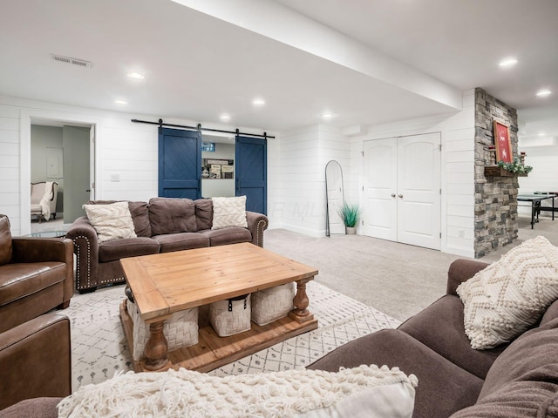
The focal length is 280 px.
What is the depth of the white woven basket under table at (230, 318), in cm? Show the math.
Edges: (231, 299), (230, 336)
Real size ≈ 25.9 cm
Size in pixels = √((231 − 230)² + (336 − 299)²) = 37 px
Distance from the camera = focal length × real size / size in pixels = 280 × 25.9 / 37 = 196.0 cm
